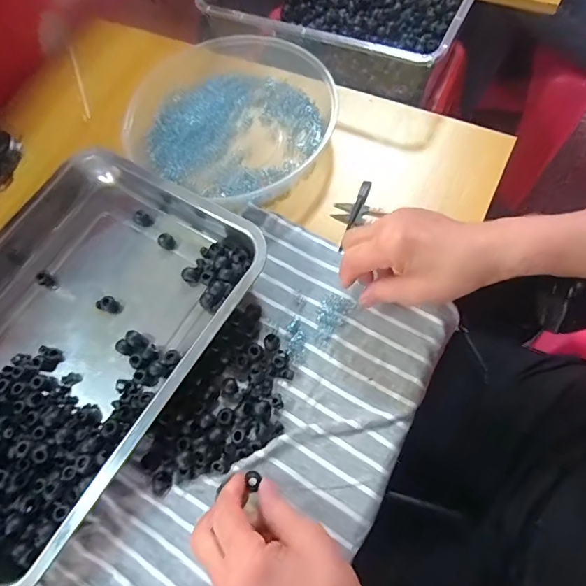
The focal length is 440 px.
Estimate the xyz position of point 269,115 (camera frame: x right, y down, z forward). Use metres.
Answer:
(-0.027, -0.205, 0.501)

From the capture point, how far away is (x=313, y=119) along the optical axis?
488 millimetres

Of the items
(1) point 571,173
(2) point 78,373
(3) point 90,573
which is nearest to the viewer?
(3) point 90,573

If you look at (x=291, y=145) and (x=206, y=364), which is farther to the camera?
(x=291, y=145)

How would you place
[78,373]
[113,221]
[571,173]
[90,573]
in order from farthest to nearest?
[571,173] → [113,221] → [78,373] → [90,573]

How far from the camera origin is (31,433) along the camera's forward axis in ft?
1.208

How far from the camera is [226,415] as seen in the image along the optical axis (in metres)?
0.368

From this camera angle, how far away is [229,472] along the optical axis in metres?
0.359

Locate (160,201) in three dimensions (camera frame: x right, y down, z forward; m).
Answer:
(-0.138, -0.096, 0.453)

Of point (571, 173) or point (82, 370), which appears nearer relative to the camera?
point (82, 370)

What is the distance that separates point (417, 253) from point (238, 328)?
172 mm

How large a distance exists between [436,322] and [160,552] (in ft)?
0.977

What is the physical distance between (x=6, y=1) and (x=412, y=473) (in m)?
0.805

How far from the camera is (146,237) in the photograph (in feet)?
1.478

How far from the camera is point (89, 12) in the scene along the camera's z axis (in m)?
0.663

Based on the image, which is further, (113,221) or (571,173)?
(571,173)

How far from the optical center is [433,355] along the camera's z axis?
0.385 meters

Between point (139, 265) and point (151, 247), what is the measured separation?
2.1 cm

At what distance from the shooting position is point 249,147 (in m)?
0.484

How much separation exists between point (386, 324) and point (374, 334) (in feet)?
0.049

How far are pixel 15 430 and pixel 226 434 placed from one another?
0.181 meters

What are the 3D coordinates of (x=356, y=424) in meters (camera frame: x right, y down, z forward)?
(0.053, 0.109, 0.362)

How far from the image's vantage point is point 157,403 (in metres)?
0.348
